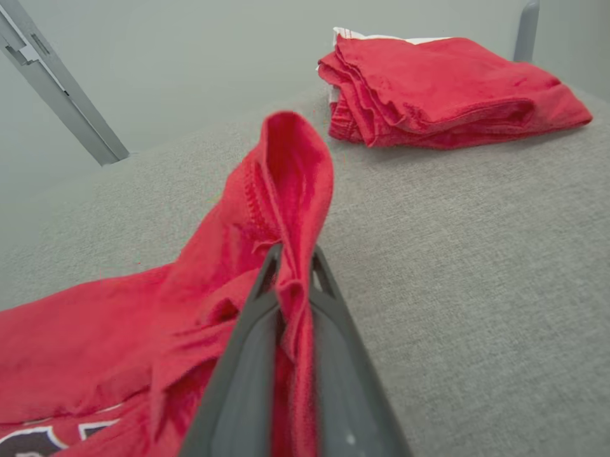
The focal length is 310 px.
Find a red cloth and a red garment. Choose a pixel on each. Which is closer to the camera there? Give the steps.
Red cloth: at (436, 94), depth ≈ 20.7 cm
Red garment: at (114, 343), depth ≈ 15.9 cm
Depths: 15.9 < 20.7
Closer to the camera: red garment
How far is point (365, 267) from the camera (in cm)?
16.9
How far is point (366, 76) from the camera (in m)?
0.221
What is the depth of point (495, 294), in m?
0.141
